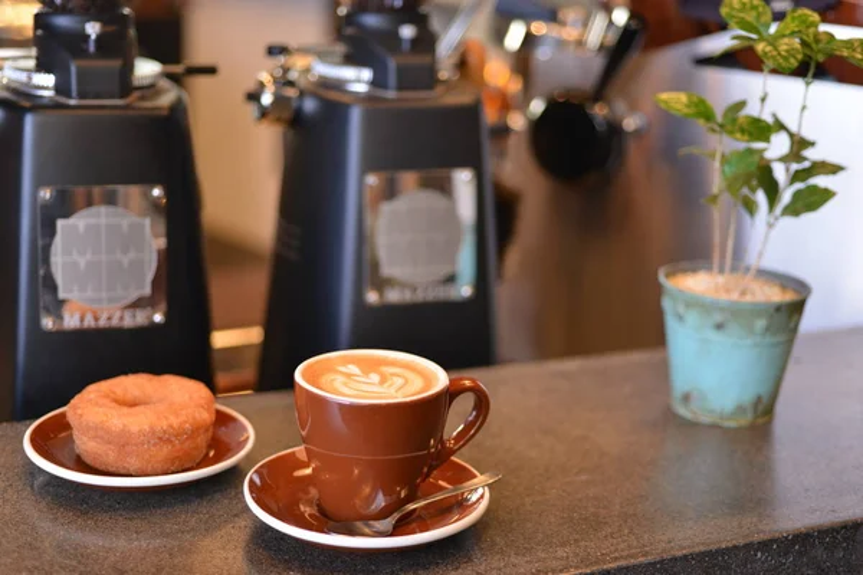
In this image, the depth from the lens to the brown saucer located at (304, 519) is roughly 1.12 m.
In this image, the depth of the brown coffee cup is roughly 1.09 m.
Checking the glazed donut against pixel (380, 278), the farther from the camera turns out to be pixel (380, 278).
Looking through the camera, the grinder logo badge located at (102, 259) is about 1.34 m away.
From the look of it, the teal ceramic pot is 1.34 m from the camera.
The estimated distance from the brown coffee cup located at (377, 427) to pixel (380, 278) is 0.39 m.
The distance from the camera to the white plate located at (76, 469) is 1.18 m.
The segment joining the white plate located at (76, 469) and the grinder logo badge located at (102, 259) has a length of 0.21 m.
